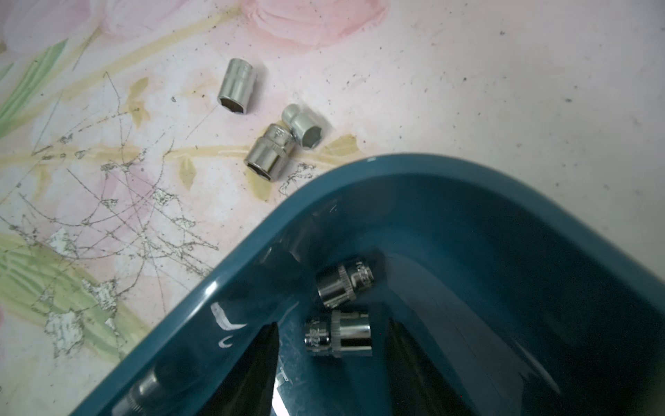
> how far the chrome socket located at column 338, row 334 from gripper fingers
Report lengths in mm.
about 7 mm
